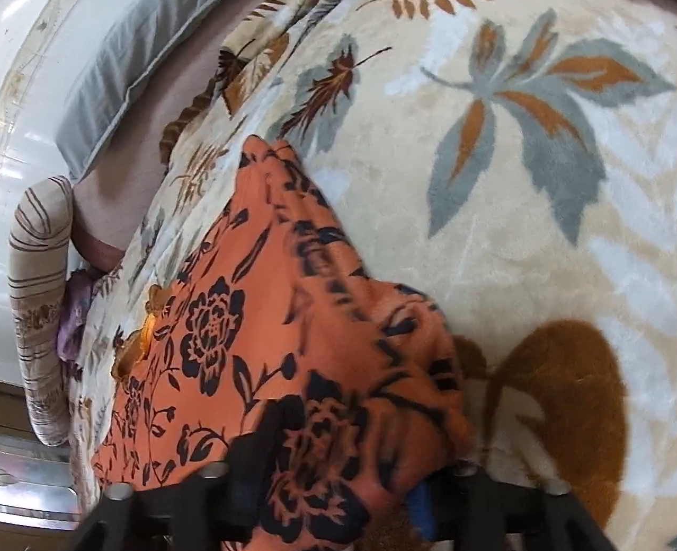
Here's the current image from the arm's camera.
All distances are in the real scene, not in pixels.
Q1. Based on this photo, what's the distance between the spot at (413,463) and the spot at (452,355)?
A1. 44 millimeters

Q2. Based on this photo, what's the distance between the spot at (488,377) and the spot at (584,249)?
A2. 58 millimeters

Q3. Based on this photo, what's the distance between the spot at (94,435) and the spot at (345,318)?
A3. 633 millimeters

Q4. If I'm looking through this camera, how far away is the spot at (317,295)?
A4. 135 millimeters

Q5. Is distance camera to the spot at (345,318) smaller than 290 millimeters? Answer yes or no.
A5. yes

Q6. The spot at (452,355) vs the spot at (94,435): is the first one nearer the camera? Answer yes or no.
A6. yes

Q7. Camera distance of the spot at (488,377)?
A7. 99 millimeters

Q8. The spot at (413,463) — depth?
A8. 75 millimeters

